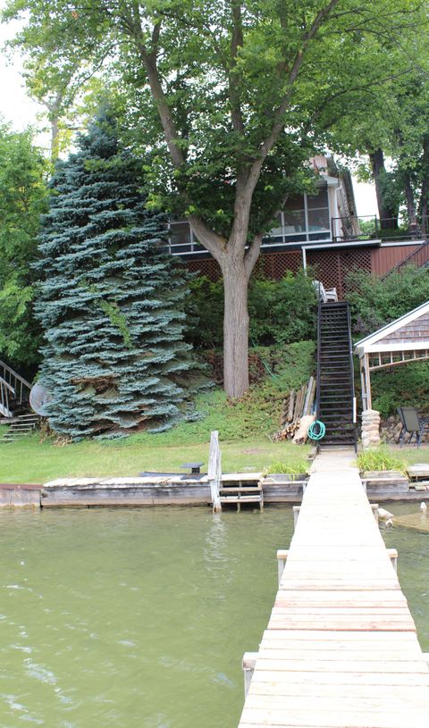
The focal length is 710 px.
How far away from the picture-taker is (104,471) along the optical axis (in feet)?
53.3

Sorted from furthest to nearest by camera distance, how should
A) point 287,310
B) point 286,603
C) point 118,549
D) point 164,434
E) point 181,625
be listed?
point 287,310
point 164,434
point 118,549
point 181,625
point 286,603

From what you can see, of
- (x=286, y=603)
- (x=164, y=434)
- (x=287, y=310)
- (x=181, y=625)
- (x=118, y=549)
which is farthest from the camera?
(x=287, y=310)

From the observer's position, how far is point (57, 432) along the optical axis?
21.5 m

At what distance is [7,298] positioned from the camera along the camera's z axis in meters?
22.9

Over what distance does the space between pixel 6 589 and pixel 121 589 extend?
1.59 meters

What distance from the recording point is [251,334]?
24.5m

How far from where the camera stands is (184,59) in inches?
838

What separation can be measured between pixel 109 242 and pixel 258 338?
21.1 feet

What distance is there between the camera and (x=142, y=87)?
76.7 feet

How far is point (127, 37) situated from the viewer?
2131cm

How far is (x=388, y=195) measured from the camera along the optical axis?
117 ft

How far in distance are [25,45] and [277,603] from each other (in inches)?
784

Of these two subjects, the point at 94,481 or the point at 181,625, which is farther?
the point at 94,481

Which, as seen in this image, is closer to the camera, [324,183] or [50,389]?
[50,389]

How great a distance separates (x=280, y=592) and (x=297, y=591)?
0.17 m

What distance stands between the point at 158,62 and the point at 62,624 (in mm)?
19310

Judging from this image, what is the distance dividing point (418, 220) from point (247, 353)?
22115 millimetres

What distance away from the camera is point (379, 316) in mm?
23844

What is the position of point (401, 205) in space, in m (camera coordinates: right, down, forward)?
(11.24, -9.50, 42.38)

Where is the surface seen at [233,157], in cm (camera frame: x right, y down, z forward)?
(58, -628, 2145)

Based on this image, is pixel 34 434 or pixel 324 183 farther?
pixel 324 183

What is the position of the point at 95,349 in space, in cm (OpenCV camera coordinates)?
(-364, -44, 2155)
